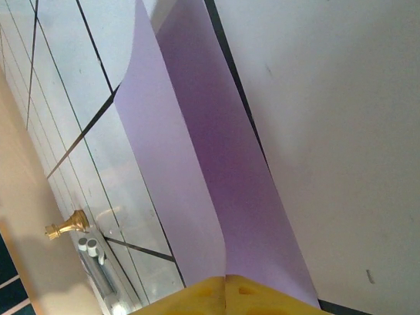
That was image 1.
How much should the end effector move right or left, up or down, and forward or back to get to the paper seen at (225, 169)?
Right: 1mm; up: 29mm; forward: 28mm.

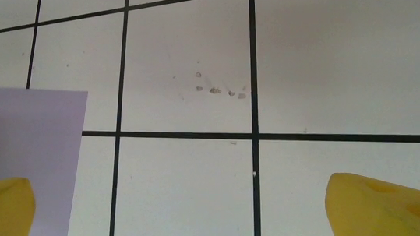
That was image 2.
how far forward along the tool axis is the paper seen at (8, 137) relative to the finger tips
154mm.

